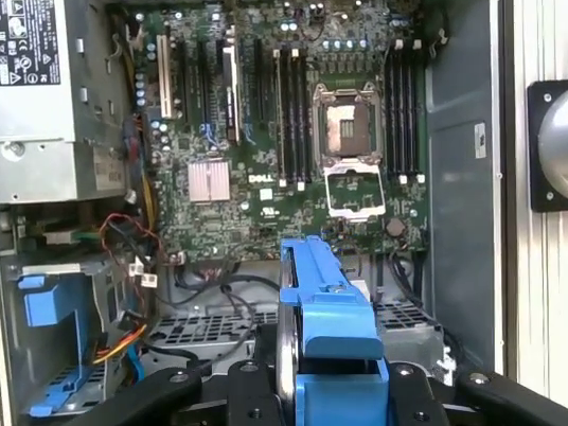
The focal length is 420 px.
> I'd like the distance from the camera to pixel column 468, row 340.
A: 397 mm
B: 1500 mm
C: 771 mm
A
> Report the depth value at pixel column 552, row 285.
A: 2344 mm
B: 248 mm
C: 524 mm
D: 1108 mm
C
> Which of pixel column 529, row 329 and pixel column 211, row 7 is at the front, depth-wise?
A: pixel column 529, row 329
B: pixel column 211, row 7
B
> Which one is closer to the lens, pixel column 16, row 65 or pixel column 276, row 25, in this image?
A: pixel column 276, row 25
B: pixel column 16, row 65
B
> How far does pixel column 76, row 140 lie from the point of view of this shot?
A: 311 mm
B: 459 mm
C: 677 mm
A
> how far apart pixel column 552, row 285 and pixel column 468, row 340
A: 347 mm
B: 127 mm
C: 210 mm
C
> Roughly how far is pixel column 211, row 7 from pixel column 76, row 140 in the actual scene?
A: 132 mm
B: 230 mm
B
